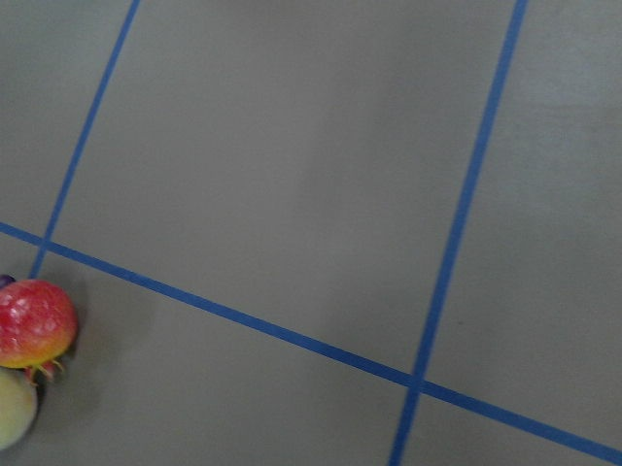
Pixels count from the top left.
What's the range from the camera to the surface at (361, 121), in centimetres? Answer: 40.5
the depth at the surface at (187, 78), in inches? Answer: 18.3
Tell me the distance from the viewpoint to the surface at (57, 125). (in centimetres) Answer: 50.1
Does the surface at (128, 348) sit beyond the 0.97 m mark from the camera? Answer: Nope.
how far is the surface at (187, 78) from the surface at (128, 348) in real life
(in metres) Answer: 0.277
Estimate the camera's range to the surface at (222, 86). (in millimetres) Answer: 452
